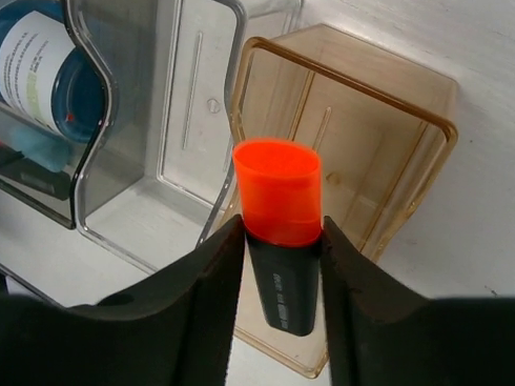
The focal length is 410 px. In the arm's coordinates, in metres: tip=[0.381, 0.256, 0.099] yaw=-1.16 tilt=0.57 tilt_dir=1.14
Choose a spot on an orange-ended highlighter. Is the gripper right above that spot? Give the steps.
Orange-ended highlighter: pixel (276, 170)
Going straight down, the gripper lands at: (282, 223)
Offset right in the image ≈ 0.004 m
Offset up in the image ≈ 0.028 m
Image right, in the arm's axes = (cos(yaw), sin(yaw)) = (cos(-1.16), sin(-1.16)) = (0.399, -0.917)
Image up, in the arm's axes = (-sin(yaw), cos(yaw)) = (0.917, 0.399)
Move = offset right · image right + offset up · image up = 0.004 · (0.399, -0.917) + 0.028 · (0.917, 0.399) = (0.027, 0.008) m
Target = tip + move = (0.381, 0.256) + (0.027, 0.008) = (0.408, 0.264) m
Length of the move = √(0.027² + 0.008²) = 0.028 m
Lined up (within 0.02 m)? 0.028 ≥ 0.02, so no
